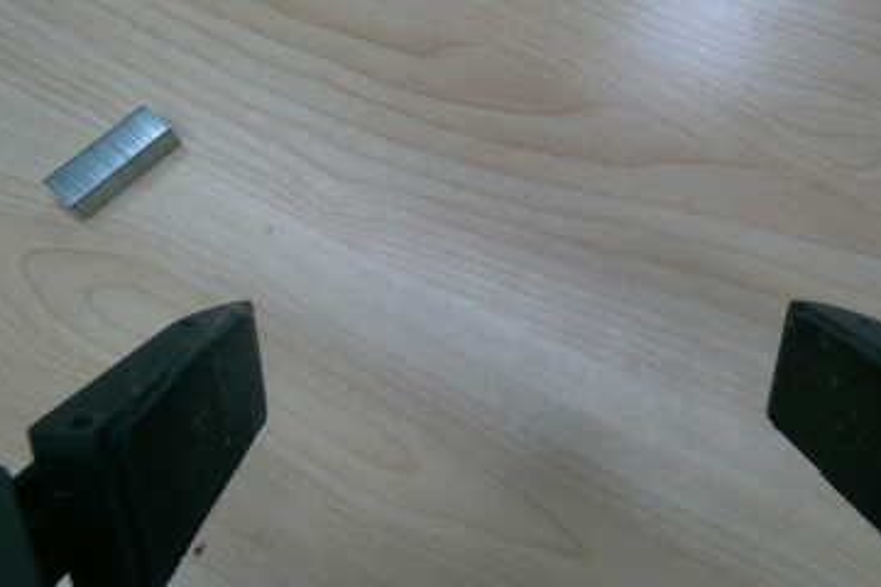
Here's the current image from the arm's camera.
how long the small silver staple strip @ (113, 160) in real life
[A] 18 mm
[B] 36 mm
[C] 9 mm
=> [B] 36 mm
